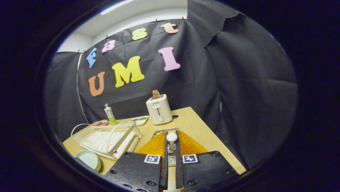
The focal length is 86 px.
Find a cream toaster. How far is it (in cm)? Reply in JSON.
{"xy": [159, 109], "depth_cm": 44.7}
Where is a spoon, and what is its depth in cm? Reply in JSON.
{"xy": [171, 138], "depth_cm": 10.7}
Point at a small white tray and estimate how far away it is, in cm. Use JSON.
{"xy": [140, 120], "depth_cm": 56.2}
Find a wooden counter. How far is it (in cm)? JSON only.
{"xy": [196, 128], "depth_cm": 33.2}
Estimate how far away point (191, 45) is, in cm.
72.2
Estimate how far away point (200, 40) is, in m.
0.684
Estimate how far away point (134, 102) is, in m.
0.761
